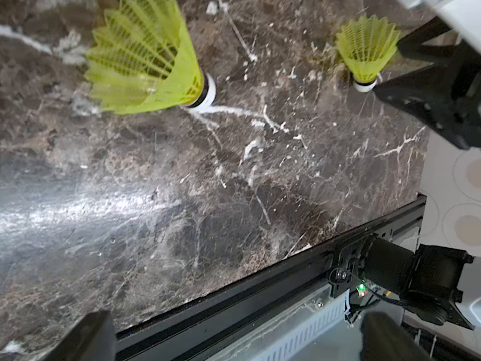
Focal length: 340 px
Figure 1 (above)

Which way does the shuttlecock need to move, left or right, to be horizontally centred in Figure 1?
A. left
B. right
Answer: A
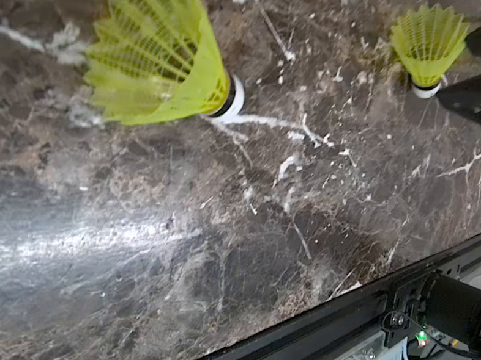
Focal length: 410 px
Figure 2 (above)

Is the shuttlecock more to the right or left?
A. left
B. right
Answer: B
